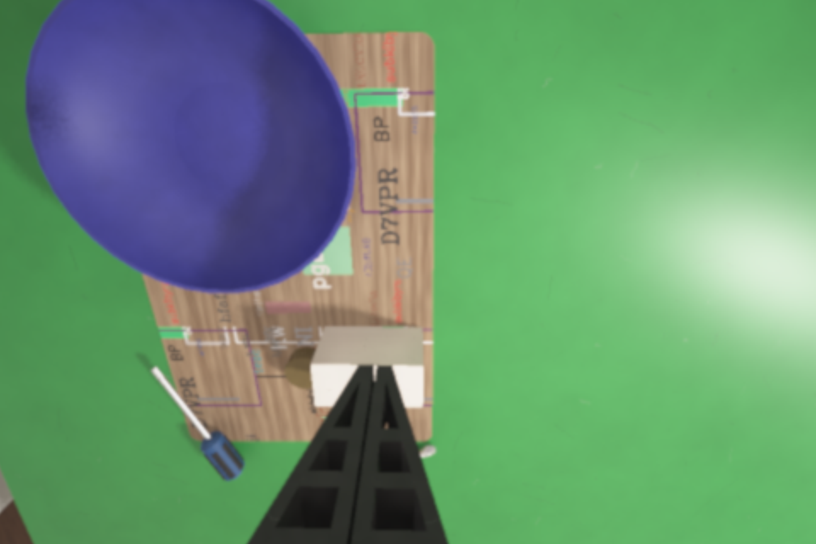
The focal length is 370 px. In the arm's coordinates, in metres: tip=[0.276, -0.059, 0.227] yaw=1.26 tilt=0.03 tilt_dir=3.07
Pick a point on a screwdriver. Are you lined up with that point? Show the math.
Screwdriver: at (213, 442)
Going straight down, the gripper lands at: (398, 218)
Error right in the image ≈ -0.160 m
Error up in the image ≈ -0.209 m
Image right, in the arm's axes = (cos(yaw), sin(yaw)) = (cos(1.26), sin(1.26)) = (0.306, 0.952)
Image up, in the arm's axes = (-sin(yaw), cos(yaw)) = (-0.952, 0.306)
Move = error right × image right + error up × image up = -0.160 × (0.306, 0.952) + (-0.209) × (-0.952, 0.306) = (0.150, -0.216) m
Goal = tip + move = (0.276, -0.059) + (0.150, -0.216) = (0.426, -0.275) m
Distance to move = √(0.150² + (-0.216)²) = 0.263 m
Lined up (within 0.02 m)? 0.263 ≥ 0.02, so no
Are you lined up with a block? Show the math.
Block: at (368, 351)
Going straight down, the gripper lands at: (398, 218)
Error right in the image ≈ -0.020 m
Error up in the image ≈ -0.094 m
Image right, in the arm's axes = (cos(yaw), sin(yaw)) = (cos(1.26), sin(1.26)) = (0.306, 0.952)
Image up, in the arm's axes = (-sin(yaw), cos(yaw)) = (-0.952, 0.306)
Move = error right × image right + error up × image up = -0.020 × (0.306, 0.952) + (-0.094) × (-0.952, 0.306) = (0.083, -0.048) m
Goal = tip + move = (0.276, -0.059) + (0.083, -0.048) = (0.359, -0.107) m
Distance to move = √(0.083² + (-0.048)²) = 0.096 m
Lined up (within 0.02 m)? 0.096 ≥ 0.02, so no
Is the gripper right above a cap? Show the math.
Cap: at (300, 368)
Going straight down, the gripper lands at: (398, 218)
Error right in the image ≈ -0.077 m
Error up in the image ≈ -0.126 m
Image right, in the arm's axes = (cos(yaw), sin(yaw)) = (cos(1.26), sin(1.26)) = (0.306, 0.952)
Image up, in the arm's axes = (-sin(yaw), cos(yaw)) = (-0.952, 0.306)
Move = error right × image right + error up × image up = -0.077 × (0.306, 0.952) + (-0.126) × (-0.952, 0.306) = (0.096, -0.112) m
Goal = tip + move = (0.276, -0.059) + (0.096, -0.112) = (0.372, -0.171) m
Distance to move = √(0.096² + (-0.112)²) = 0.148 m
Lined up (within 0.02 m)? 0.148 ≥ 0.02, so no
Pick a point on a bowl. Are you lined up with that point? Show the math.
Bowl: at (191, 128)
Going straight down, the gripper lands at: (398, 218)
Error right in the image ≈ -0.137 m
Error up in the image ≈ 0.061 m
Image right, in the arm's axes = (cos(yaw), sin(yaw)) = (cos(1.26), sin(1.26)) = (0.306, 0.952)
Image up, in the arm's axes = (-sin(yaw), cos(yaw)) = (-0.952, 0.306)
Move = error right × image right + error up × image up = -0.137 × (0.306, 0.952) + 0.061 × (-0.952, 0.306) = (-0.100, -0.112) m
Goal = tip + move = (0.276, -0.059) + (-0.100, -0.112) = (0.176, -0.171) m
Distance to move = √((-0.100)² + (-0.112)²) = 0.150 m
Lined up (within 0.02 m)? 0.150 ≥ 0.02, so no
